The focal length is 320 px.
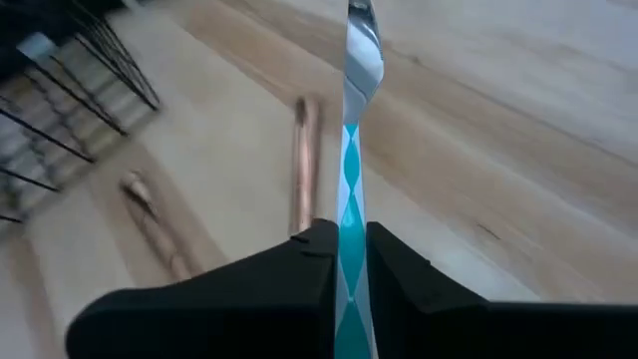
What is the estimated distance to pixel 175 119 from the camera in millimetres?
238

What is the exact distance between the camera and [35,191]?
0.236 meters

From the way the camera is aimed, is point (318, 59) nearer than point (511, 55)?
No

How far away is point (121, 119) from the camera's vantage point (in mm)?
254

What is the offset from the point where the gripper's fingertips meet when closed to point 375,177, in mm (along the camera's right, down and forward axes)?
(19, -21, 65)

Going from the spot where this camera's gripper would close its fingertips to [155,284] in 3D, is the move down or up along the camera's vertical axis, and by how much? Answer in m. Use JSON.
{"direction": "down", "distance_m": 0.038}

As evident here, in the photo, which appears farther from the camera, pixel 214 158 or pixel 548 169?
pixel 214 158

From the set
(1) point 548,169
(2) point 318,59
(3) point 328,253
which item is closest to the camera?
(3) point 328,253

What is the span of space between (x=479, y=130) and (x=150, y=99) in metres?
0.241

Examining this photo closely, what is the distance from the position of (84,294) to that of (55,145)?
0.472 feet

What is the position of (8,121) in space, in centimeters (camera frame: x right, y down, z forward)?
(-28.2, -5.4, 28.9)

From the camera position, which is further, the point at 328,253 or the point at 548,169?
the point at 548,169

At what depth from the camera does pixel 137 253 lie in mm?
187

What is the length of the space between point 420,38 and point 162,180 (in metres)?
0.195

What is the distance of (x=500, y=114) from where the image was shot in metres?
0.174

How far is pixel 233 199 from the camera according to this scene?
18.9cm

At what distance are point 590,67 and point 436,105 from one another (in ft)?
0.274

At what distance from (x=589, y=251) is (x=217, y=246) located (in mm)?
174

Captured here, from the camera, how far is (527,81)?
180 millimetres

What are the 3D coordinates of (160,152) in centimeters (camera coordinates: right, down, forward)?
(-11.1, -2.0, 22.4)

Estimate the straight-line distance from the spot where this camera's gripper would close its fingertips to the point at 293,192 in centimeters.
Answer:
7.8

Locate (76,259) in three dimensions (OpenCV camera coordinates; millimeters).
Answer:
(-150, 48, 196)

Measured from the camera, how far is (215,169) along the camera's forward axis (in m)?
0.204

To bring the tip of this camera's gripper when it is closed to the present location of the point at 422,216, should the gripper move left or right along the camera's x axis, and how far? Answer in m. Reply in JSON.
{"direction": "right", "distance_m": 0.039}

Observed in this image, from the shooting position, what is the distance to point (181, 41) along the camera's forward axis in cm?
29.0

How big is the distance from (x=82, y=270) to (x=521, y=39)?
300 millimetres

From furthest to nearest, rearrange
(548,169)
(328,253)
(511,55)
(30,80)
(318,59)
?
(30,80) → (318,59) → (511,55) → (548,169) → (328,253)
